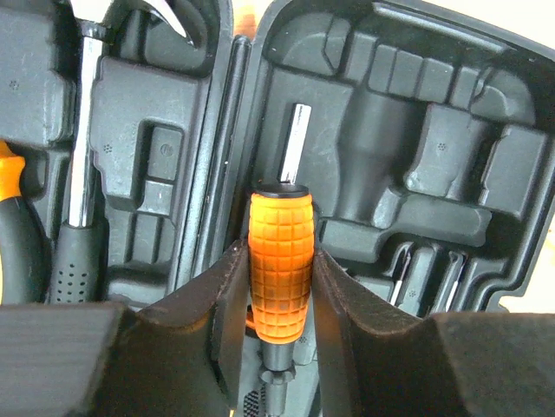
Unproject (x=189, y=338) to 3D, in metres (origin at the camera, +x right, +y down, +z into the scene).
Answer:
(-0.012, 0.016, 0.044)

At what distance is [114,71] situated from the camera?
0.128 m

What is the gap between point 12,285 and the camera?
0.143 meters

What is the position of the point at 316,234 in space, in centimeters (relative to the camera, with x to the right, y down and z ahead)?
(1.6, 1.1, 16.4)

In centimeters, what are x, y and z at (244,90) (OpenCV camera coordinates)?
(-1.5, -4.5, 12.7)

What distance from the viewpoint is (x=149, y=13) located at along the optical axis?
142 mm

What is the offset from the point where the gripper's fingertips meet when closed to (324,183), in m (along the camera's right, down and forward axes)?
(0.020, -0.031, 0.007)

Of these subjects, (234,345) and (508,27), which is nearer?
(234,345)

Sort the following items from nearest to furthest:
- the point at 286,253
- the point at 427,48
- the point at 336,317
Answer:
the point at 336,317
the point at 286,253
the point at 427,48

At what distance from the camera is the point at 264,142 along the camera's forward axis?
0.148 meters

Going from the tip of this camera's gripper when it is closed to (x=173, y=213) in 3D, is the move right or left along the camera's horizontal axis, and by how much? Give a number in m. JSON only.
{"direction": "left", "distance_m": 0.046}

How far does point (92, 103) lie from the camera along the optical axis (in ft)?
0.432

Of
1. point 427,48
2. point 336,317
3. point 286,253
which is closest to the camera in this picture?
point 336,317

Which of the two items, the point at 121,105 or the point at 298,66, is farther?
the point at 298,66

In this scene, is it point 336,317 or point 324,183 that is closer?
point 336,317

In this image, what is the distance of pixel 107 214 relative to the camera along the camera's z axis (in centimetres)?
15.8

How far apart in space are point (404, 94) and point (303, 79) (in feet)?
0.165

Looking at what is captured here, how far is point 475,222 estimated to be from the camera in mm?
175

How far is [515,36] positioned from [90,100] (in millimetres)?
170

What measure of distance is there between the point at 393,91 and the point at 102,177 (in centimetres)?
13.3

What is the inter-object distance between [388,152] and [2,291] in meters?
0.180

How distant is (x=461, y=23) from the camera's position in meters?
0.130

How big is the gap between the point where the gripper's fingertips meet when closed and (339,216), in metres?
0.034

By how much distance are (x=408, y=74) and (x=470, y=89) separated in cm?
3.1

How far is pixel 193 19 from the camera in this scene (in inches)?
5.19

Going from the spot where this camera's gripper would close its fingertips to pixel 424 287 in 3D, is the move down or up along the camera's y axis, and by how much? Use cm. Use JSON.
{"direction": "down", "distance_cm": 1.9}

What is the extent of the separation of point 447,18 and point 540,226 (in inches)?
3.98
